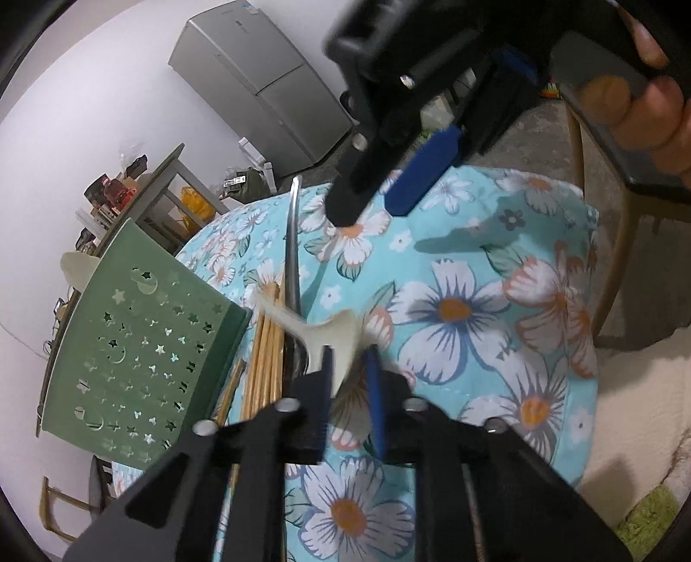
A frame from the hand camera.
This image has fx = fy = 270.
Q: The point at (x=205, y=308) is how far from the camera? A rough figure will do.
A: 21 centimeters.
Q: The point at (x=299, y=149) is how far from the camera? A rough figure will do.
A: 177 centimeters.
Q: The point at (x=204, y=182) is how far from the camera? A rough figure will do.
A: 181 centimeters.
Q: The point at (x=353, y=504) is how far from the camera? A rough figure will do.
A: 9 centimeters.
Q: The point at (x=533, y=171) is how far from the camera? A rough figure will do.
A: 72 centimeters.
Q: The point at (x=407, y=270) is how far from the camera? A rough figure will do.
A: 16 centimeters.
